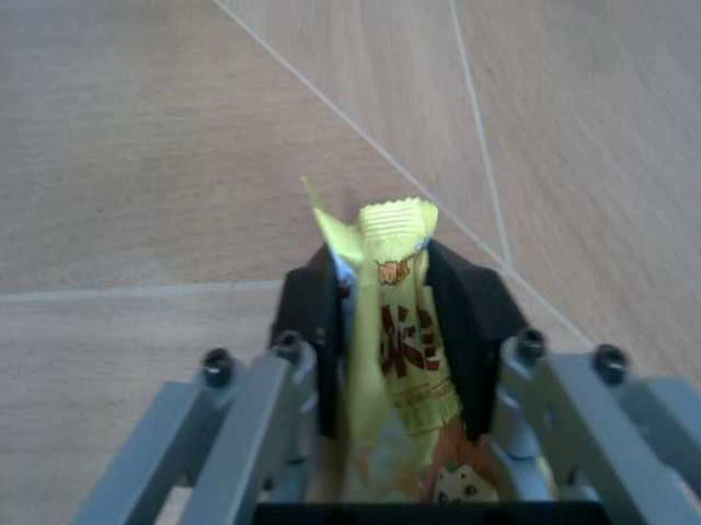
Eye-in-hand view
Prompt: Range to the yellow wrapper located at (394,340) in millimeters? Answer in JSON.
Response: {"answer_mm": 109}

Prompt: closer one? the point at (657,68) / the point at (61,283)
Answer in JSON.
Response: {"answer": "point at (61,283)"}

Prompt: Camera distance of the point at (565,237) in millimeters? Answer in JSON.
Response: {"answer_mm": 159}

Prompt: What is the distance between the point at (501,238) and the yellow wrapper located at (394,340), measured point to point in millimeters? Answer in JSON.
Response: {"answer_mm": 77}

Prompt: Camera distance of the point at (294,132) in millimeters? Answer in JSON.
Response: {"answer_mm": 169}

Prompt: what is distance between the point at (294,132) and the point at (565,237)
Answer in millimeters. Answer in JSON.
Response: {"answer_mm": 130}

